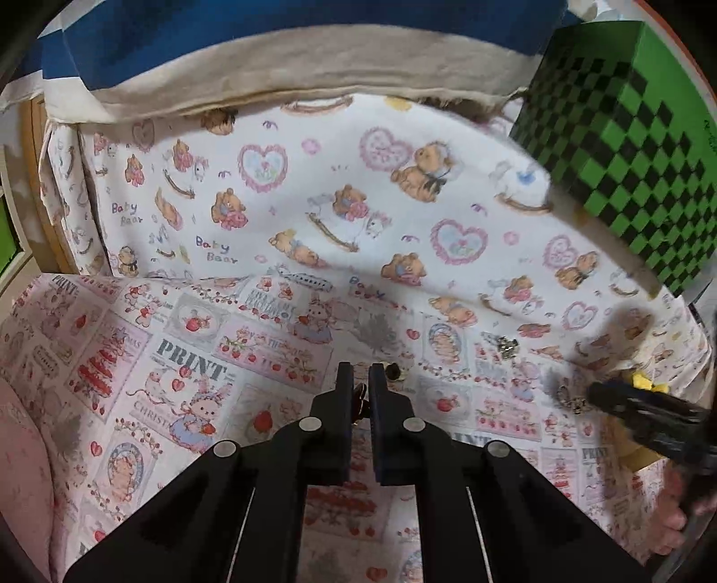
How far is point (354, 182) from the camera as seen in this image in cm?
15.1

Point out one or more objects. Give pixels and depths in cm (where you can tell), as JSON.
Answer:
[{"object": "cloth", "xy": [223, 314], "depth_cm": 17.5}, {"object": "green checkered box", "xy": [628, 133]}, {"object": "dark stud", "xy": [394, 370], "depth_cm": 17.3}, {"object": "small red heart charm", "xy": [358, 399]}]

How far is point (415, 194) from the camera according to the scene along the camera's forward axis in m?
0.149

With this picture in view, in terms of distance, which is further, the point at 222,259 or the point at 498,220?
the point at 222,259

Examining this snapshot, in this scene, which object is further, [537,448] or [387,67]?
[537,448]

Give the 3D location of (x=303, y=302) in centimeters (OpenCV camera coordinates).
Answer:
(-3.9, 0.2, 20.0)

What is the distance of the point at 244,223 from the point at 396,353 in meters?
0.142

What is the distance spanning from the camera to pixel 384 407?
0.286 feet

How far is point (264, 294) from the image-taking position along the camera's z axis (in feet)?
0.640

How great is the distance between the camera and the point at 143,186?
0.179 m

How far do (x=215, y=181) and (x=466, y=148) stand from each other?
16.2 centimetres

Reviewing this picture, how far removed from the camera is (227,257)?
0.206 metres

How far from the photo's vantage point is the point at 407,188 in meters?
0.148

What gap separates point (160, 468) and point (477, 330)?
0.816ft

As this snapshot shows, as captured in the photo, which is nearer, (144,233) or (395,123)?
(395,123)

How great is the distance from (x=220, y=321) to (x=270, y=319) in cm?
3.6

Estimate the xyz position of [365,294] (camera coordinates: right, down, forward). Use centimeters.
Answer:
(0.7, -0.4, 21.7)

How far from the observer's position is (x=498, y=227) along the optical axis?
149mm
